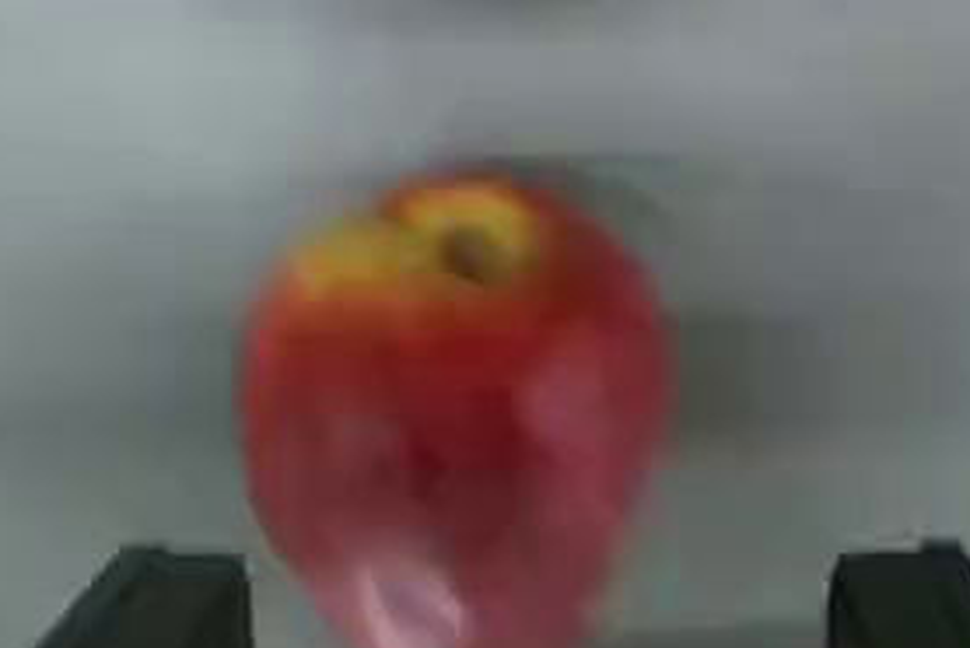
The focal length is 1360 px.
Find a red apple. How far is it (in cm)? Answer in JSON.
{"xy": [456, 429], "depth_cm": 20.6}
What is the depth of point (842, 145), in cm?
27.4
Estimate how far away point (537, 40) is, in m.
0.263
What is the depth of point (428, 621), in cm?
21.3
